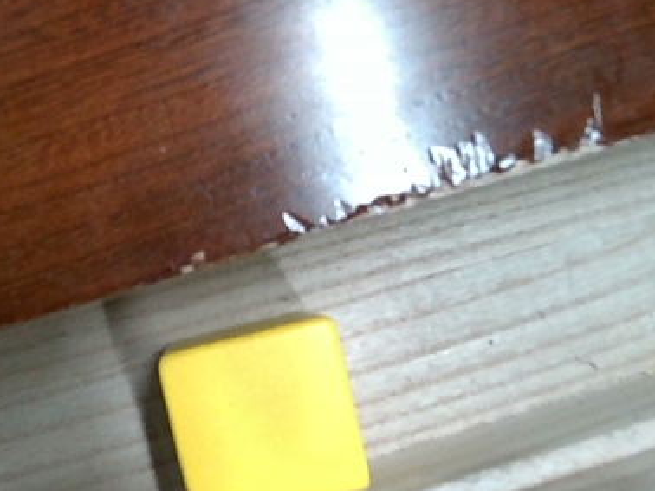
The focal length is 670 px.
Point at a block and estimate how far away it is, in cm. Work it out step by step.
Position in the image: (260, 420)
Edge pixels: (171, 444), (355, 398)
Size in pixels = sqrt((355 - 171)^2 + (444 - 398)^2) = 190 px
Physical size ≈ 5.1 cm
Distance = focal length * physical size / size in pixels = 670 * 5.1 / 190 = 18.0 cm
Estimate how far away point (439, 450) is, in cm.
22.0
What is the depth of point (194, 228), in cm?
13.8
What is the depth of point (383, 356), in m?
0.23
